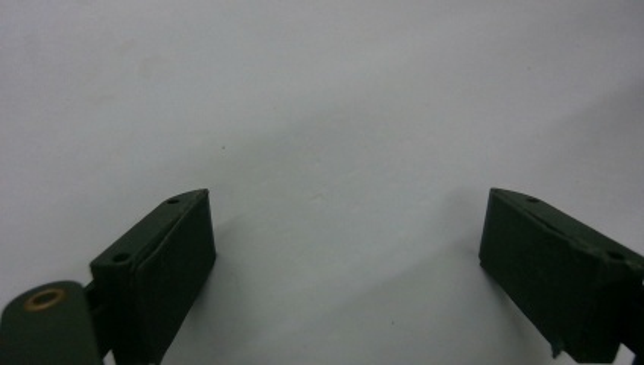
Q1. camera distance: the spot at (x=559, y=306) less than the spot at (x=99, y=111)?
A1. Yep

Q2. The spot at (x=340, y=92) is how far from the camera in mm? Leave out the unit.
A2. 139

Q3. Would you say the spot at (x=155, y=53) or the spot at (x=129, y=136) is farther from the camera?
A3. spot at (x=155, y=53)

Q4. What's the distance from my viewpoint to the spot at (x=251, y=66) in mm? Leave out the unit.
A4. 145

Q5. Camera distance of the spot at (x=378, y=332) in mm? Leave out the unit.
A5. 96

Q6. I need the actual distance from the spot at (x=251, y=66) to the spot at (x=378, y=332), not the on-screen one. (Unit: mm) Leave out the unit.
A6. 117

